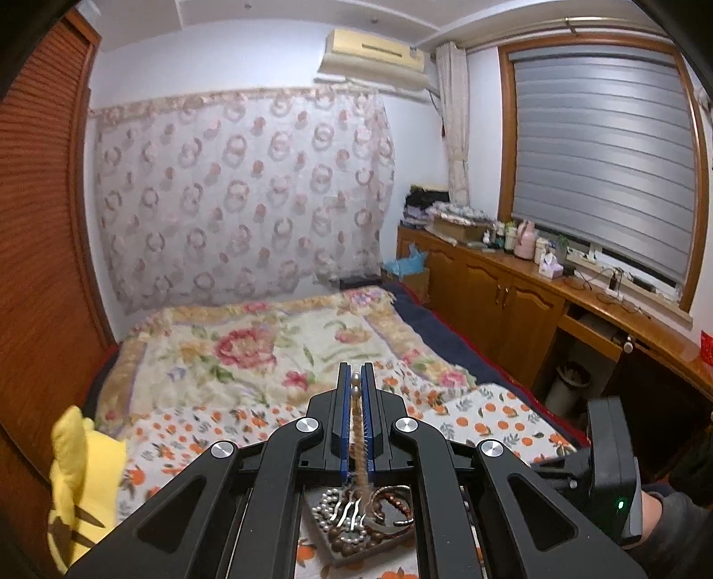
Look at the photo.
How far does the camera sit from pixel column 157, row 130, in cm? 120.8 cm
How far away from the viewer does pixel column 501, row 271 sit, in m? 1.416 m
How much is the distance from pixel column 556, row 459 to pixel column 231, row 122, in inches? 84.2 in
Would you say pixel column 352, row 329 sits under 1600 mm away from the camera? yes
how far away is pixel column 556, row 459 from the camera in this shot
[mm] 177 mm
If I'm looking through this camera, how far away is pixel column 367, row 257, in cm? 225.7 cm
